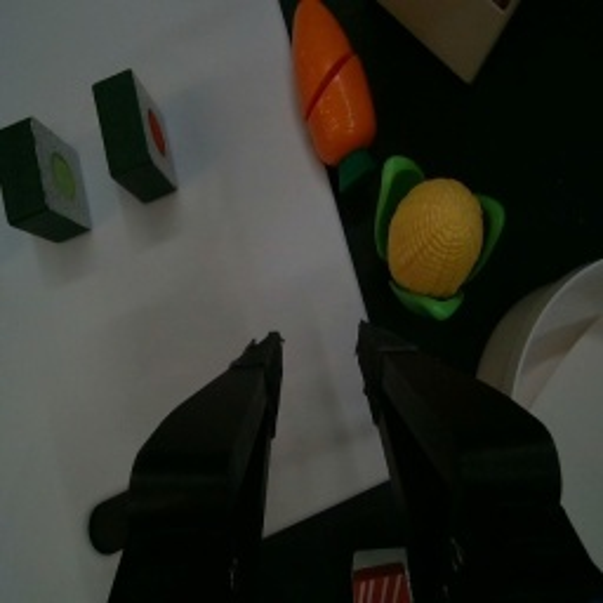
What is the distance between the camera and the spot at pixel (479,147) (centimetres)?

22.4 cm

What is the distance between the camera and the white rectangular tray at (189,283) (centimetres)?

22.3 cm

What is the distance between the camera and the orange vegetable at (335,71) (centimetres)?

19.5 cm

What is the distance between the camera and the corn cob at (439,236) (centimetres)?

15.6 cm

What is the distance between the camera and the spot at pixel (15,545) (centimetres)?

21.4 cm

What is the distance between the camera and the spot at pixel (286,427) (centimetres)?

21.5 cm

